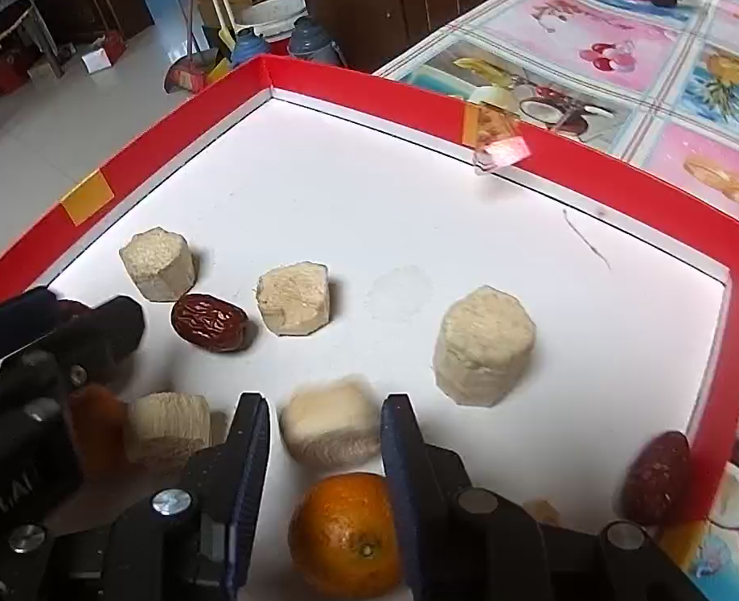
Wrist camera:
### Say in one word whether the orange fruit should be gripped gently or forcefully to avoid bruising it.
Gently

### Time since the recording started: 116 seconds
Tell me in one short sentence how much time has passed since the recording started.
116 seconds have passed since the recording started.

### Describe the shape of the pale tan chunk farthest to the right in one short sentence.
It is a short, roughly cylindrical chunk.

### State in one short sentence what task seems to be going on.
A gripper seems to be picking up or placing a pale tan chunk among other items.

### Could you check which is nearer to the camera, the spot located at column 330, row 424 or the spot at column 533, row 134? Reply in plain English.
The spot located at column 330, row 424 is closer to the camera.

### Distance of the orange located at column 344, row 537 from the lens? Reply in plain English.
The camera is 10.1 centimeters from the orange located at column 344, row 537.

